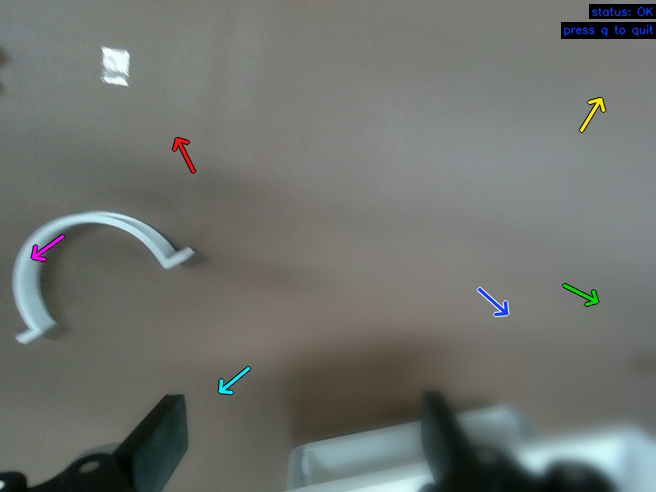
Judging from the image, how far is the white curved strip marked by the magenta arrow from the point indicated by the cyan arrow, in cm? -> 24.1 cm.
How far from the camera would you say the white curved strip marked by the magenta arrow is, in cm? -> 39.8 cm.
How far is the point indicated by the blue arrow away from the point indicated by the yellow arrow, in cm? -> 25.1 cm.
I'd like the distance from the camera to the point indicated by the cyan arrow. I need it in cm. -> 46.1 cm.
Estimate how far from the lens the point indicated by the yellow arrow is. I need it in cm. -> 41.7 cm.
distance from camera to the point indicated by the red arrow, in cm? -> 39.5 cm.
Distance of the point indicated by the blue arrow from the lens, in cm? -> 46.6 cm.
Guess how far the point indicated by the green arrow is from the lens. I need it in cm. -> 47.2 cm.
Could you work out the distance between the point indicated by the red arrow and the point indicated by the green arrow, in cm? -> 50.7 cm.
